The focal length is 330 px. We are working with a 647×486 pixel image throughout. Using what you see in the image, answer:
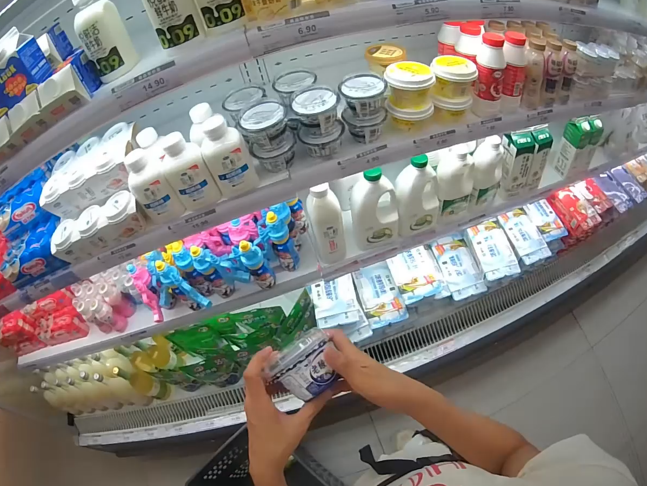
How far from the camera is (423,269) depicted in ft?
3.246

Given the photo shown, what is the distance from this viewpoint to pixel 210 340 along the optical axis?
1.052 metres

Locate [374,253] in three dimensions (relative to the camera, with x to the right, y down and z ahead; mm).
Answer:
(135, 28, 885)

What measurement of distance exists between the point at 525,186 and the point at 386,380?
83.4 centimetres

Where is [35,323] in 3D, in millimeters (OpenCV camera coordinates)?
(-1019, 281, 821)

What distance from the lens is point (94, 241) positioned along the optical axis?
541mm

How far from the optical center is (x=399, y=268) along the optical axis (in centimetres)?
103.2

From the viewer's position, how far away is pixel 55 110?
34.2cm

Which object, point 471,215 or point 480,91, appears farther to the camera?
point 471,215

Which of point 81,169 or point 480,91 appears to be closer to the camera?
point 81,169

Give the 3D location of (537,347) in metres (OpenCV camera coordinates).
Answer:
(1.094, 0.521, 1.376)

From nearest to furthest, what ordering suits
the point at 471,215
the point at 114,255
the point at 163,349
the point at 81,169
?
the point at 81,169 < the point at 114,255 < the point at 471,215 < the point at 163,349

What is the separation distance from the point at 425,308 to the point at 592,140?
840 mm

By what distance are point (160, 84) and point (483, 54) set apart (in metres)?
0.589

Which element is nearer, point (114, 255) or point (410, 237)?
point (114, 255)

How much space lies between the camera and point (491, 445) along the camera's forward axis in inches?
13.50

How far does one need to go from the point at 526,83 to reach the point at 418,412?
2.331 feet

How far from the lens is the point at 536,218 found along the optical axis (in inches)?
41.64

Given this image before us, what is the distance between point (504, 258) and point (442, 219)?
319 millimetres

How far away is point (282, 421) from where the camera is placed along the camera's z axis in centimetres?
34.5

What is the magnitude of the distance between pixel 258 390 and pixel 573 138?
1117mm

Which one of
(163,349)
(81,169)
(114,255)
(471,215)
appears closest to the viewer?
(81,169)

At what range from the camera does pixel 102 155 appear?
507 mm
